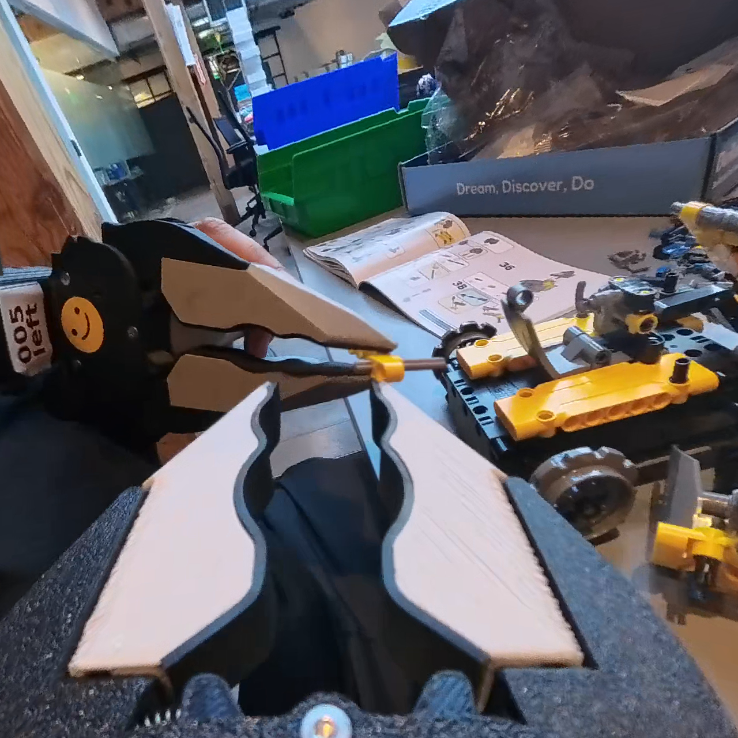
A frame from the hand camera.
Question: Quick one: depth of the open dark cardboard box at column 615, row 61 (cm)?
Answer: approx. 55.0 cm

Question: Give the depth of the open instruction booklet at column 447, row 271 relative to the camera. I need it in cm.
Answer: approx. 41.1 cm

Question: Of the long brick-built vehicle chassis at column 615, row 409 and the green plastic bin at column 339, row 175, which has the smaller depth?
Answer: the long brick-built vehicle chassis

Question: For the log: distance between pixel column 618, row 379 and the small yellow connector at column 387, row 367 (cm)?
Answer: approx. 9.0 cm

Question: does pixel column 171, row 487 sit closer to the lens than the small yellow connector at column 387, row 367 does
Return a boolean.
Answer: true

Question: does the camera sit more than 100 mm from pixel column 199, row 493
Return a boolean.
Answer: false

